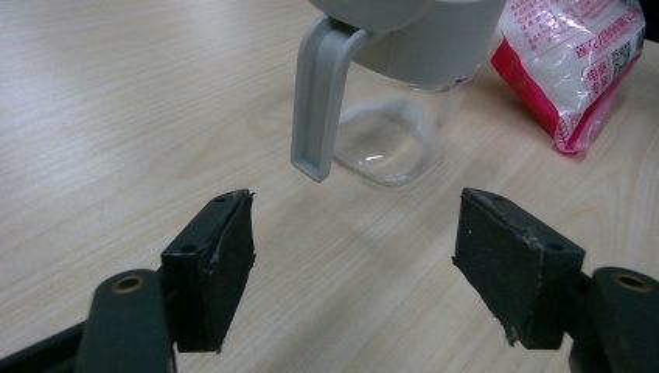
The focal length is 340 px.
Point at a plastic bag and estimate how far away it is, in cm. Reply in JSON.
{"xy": [568, 50], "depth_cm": 24.2}
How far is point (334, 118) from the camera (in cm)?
14.3
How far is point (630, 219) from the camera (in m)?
0.196
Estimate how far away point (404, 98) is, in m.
0.266
